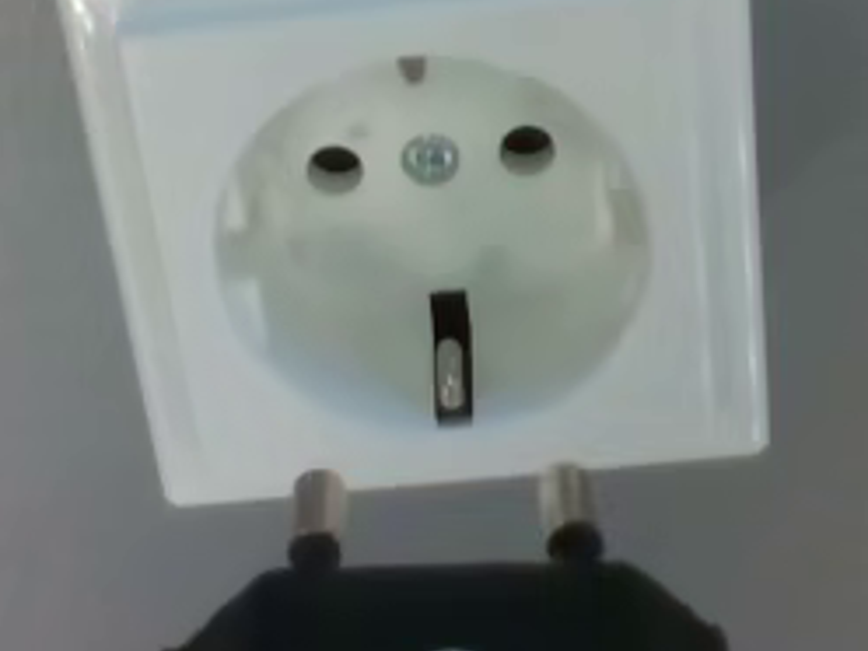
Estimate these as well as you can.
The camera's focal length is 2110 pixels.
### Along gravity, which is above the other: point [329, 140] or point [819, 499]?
point [329, 140]

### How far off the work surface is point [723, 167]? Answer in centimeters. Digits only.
5.0

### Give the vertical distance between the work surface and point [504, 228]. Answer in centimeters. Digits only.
3.4

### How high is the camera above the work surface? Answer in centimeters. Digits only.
21.9

